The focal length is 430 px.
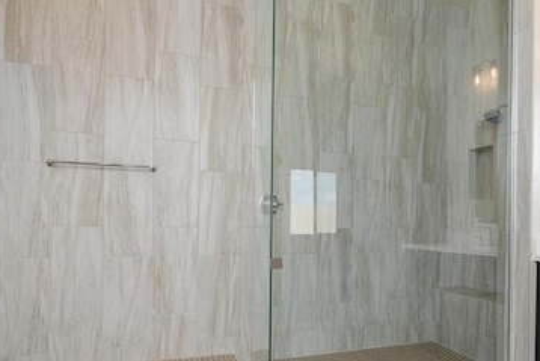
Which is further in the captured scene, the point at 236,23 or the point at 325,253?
the point at 236,23

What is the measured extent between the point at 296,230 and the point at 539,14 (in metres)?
1.80

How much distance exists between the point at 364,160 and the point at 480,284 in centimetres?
104

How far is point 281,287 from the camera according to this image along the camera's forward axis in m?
2.23

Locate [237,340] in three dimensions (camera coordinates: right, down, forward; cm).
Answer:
(-21, 111, 293)

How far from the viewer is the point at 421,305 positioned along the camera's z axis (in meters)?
2.55

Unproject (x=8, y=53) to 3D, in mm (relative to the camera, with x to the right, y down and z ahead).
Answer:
(-1462, -700, 2754)

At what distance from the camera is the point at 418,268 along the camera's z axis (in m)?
2.54

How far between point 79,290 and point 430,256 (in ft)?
7.08

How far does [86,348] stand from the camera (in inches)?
107

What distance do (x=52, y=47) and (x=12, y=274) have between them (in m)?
1.34

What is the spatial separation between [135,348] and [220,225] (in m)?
0.94

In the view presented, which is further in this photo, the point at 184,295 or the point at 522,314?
the point at 184,295

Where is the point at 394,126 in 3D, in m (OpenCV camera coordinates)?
(0.77, -0.33, 2.62)

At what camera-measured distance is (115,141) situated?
113 inches

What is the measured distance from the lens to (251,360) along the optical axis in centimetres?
253

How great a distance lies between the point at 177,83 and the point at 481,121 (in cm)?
195

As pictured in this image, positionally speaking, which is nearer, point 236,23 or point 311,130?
point 311,130

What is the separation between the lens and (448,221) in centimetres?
258

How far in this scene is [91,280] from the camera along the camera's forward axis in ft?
9.05

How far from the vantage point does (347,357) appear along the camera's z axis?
2.43 metres
